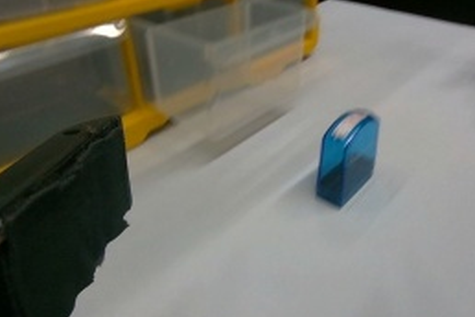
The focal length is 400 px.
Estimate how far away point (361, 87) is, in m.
0.45
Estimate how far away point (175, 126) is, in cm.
37.6
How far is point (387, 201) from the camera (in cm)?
29.1
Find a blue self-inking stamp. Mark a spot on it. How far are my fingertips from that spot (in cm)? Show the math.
Where the fingertips would meet: pixel (321, 144), depth ≈ 11.4 cm
Blue self-inking stamp: pixel (348, 155), depth ≈ 26.6 cm
Forward = object depth − fingertip depth = 26.6 − 11.4 = 15.2 cm
Right of the fingertips ≈ 3.1 cm
Down from the fingertips ≈ 1.7 cm
Distance = √(forward² + right² + down²) = √(15.2² + 3.1² + 1.7²) = 15.6 cm
